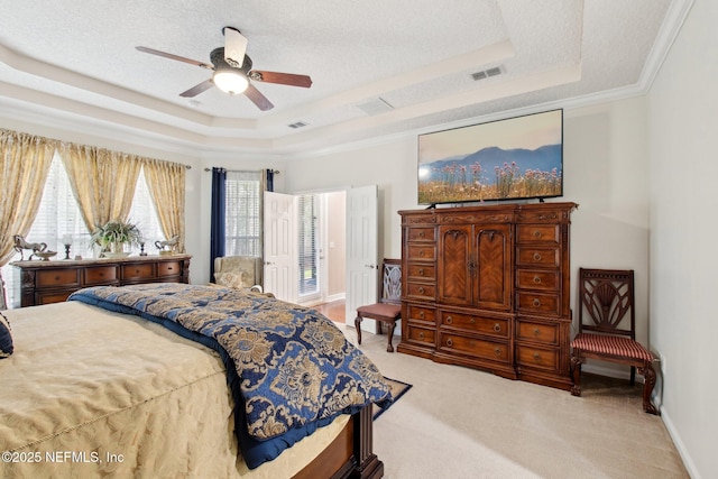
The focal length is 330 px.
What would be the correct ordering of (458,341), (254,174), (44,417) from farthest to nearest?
(254,174) > (458,341) > (44,417)

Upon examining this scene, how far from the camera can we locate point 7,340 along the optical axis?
4.07 ft

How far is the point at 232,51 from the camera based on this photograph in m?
2.59

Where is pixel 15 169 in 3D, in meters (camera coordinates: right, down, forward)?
(-3.83, -0.78, 3.64)

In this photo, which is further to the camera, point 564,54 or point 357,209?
point 357,209

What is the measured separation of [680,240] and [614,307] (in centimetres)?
125

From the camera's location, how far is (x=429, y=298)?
12.2ft

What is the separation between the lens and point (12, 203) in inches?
142

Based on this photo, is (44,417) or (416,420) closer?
(44,417)

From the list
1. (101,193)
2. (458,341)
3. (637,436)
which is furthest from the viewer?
(101,193)

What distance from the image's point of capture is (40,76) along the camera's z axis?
3203mm

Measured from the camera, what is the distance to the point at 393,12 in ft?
8.18

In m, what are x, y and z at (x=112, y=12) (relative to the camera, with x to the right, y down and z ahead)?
(-1.88, -1.73, 2.50)

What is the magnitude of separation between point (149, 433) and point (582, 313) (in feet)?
12.4

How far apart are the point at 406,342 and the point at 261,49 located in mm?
3434

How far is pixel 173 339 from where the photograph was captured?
4.76ft

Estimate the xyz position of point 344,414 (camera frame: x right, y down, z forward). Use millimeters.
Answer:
(-69, 865, 1612)

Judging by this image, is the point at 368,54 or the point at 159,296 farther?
the point at 368,54

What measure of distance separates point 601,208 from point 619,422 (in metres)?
1.96

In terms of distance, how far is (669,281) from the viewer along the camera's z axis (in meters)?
2.45

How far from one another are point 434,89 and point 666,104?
1948 mm

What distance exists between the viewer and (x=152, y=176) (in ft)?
15.8

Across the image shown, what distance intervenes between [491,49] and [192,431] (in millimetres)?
3469
